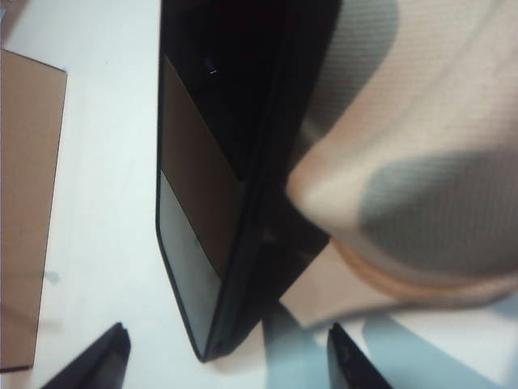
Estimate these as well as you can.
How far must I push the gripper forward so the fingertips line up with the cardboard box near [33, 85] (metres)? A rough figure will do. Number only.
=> 0.32
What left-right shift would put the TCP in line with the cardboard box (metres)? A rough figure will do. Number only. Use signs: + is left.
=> 0.23
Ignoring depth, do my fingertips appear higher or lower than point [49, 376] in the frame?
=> higher
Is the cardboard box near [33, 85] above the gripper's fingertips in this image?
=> yes
